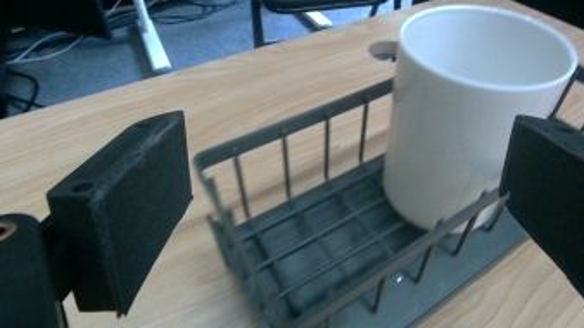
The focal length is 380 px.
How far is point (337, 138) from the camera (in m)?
0.33
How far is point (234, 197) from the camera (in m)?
0.28
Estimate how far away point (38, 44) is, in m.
1.71
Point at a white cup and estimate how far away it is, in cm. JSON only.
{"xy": [472, 107], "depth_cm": 14.2}
